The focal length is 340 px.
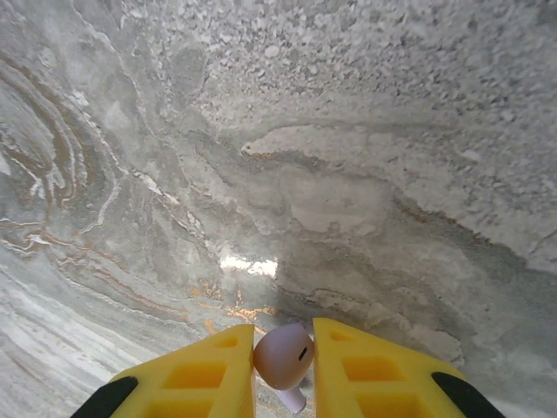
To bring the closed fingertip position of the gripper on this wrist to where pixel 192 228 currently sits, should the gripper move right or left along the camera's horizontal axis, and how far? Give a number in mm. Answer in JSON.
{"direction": "left", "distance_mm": 27}

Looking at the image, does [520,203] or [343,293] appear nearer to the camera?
[520,203]

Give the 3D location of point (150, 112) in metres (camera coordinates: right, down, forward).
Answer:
(-0.036, -0.027, 0.094)

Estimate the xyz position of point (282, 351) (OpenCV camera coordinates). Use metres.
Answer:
(0.001, 0.035, 0.084)

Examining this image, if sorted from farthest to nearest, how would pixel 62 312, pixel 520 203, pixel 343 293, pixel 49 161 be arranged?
pixel 62 312, pixel 49 161, pixel 343 293, pixel 520 203

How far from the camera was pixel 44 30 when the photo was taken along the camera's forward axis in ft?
0.323

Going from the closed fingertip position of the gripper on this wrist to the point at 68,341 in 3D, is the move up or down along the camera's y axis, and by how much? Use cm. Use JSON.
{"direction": "down", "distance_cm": 2.3}

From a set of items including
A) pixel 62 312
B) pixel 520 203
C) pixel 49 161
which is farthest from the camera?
pixel 62 312

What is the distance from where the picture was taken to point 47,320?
0.149 meters

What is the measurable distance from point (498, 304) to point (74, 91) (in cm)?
12.8

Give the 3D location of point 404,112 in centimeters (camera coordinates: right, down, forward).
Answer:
(2.6, -2.0, 7.1)

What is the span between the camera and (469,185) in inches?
2.77

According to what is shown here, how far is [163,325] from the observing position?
0.396 ft

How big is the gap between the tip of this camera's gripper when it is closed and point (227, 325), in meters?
0.024

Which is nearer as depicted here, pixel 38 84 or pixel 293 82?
pixel 293 82

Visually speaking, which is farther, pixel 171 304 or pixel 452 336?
pixel 171 304

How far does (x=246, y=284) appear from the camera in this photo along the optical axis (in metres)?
0.101

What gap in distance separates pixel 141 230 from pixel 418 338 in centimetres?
8.7

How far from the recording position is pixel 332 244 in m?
0.086

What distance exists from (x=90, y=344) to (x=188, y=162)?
101mm

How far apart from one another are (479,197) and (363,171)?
0.081ft

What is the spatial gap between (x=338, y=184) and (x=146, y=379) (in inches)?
2.25

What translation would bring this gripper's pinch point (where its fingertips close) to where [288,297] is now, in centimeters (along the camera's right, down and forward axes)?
(0.1, -1.0, 0.3)

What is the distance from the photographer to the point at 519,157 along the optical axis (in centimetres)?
6.6

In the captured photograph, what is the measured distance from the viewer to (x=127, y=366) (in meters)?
0.137

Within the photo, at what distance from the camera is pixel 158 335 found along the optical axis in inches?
4.86
